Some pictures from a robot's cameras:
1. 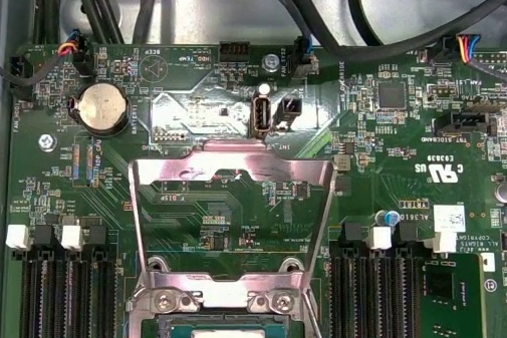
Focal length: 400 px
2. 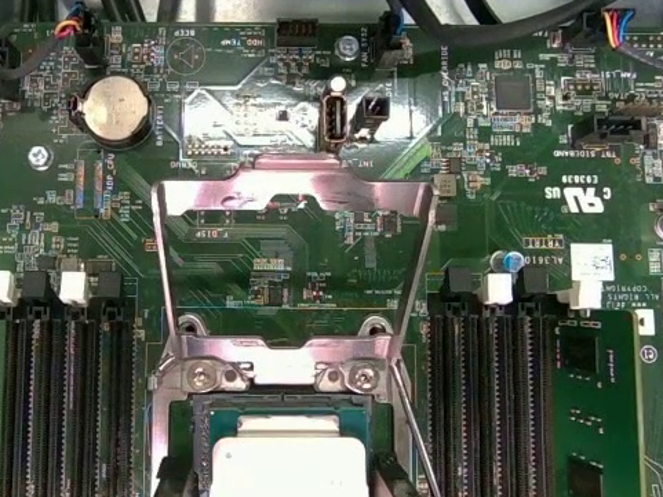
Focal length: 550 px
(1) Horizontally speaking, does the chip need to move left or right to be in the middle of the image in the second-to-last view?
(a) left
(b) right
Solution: (a)
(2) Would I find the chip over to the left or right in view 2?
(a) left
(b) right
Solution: (b)
